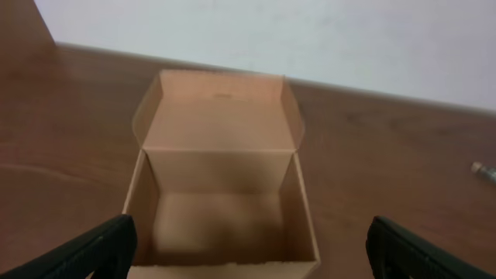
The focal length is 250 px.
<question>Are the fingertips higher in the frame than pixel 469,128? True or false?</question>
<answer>false</answer>
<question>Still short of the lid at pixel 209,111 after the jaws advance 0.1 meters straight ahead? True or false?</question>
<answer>true</answer>
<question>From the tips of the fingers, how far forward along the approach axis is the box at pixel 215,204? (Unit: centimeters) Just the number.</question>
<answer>22.0</answer>
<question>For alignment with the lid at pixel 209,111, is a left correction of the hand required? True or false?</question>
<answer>true</answer>
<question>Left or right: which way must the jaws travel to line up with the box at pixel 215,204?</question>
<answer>left</answer>
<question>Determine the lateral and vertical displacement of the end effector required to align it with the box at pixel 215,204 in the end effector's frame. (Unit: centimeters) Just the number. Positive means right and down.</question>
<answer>-5.0, 17.7</answer>
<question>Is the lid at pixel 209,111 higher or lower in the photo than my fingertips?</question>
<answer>higher</answer>
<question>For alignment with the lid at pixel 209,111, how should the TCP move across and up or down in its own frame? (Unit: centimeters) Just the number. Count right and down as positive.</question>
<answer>-6.1, 5.6</answer>
